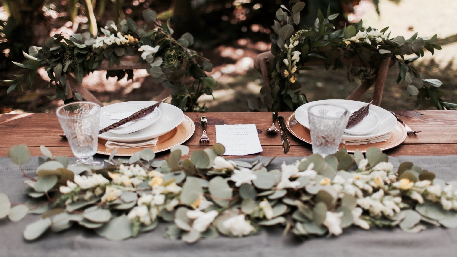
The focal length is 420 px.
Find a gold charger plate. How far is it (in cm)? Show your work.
Position in the image: (350, 148)
Edges: (287, 128), (401, 142)
Apparent size = √((401 − 287)² + (142 − 128)²) = 115 px
Physical size ≈ 31.1 cm
Depth = focal length × physical size ÷ apparent size = 420 × 31.1 ÷ 115 = 113.6 cm
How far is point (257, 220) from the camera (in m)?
0.81
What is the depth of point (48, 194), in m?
0.86
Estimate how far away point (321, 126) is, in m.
0.92
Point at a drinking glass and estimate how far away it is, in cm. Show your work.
Position in the image: (81, 130)
Edges: (75, 102), (89, 164)
Apparent size = √((89 − 75)² + (164 − 102)²) = 64 px
Physical size ≈ 14.6 cm
Depth = focal length × physical size ÷ apparent size = 420 × 14.6 ÷ 64 = 95.8 cm
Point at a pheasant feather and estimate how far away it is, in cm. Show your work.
Position in the image: (132, 117)
Edges: (98, 133), (166, 97)
Apparent size = √((166 − 98)² + (133 − 97)²) = 77 px
Physical size ≈ 20.8 cm
Depth = focal length × physical size ÷ apparent size = 420 × 20.8 ÷ 77 = 113.5 cm
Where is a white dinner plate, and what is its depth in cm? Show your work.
Position in the image: (352, 106)
Edges: (297, 108), (396, 124)
Apparent size = √((396 − 297)² + (124 − 108)²) = 100 px
Physical size ≈ 28.3 cm
Depth = focal length × physical size ÷ apparent size = 420 × 28.3 ÷ 100 = 118.9 cm
